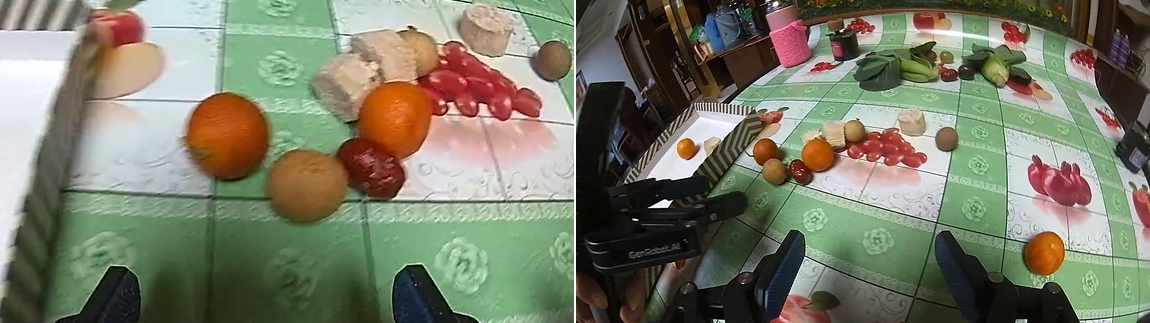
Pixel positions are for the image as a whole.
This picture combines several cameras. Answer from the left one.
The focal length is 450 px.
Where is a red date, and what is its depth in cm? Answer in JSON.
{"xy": [371, 165], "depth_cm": 16.2}
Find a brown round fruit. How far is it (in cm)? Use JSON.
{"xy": [307, 185], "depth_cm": 15.0}
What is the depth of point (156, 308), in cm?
14.3
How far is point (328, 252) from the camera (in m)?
0.159
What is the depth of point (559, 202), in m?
0.177
